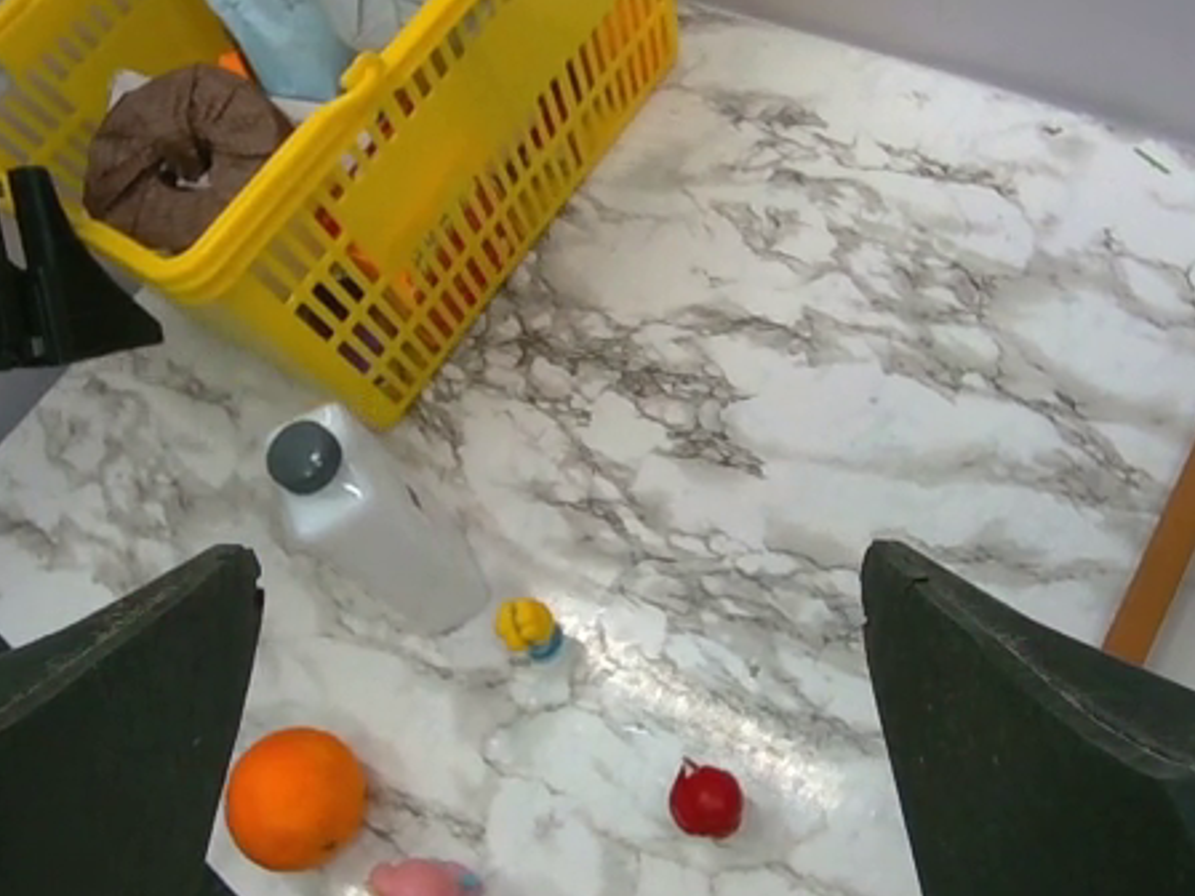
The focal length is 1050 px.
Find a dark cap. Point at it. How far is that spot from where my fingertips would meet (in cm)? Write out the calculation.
Where the fingertips would meet: pixel (556, 565), depth ≈ 14.9 cm
Dark cap: pixel (302, 457), depth ≈ 51.4 cm
Forward = object depth - fingertip depth = 51.4 - 14.9 = 36.5 cm
Right of the fingertips ≈ -13.9 cm
Down from the fingertips ≈ -0.5 cm
Straight-line distance = √(forward² + right² + down²) = √(36.5² + (-13.9)² + (-0.5)²) = 39.1 cm
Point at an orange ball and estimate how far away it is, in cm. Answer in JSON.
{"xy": [297, 798], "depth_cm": 54.9}
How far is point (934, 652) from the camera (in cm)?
11.4
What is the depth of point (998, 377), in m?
0.622
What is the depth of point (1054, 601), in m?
0.553
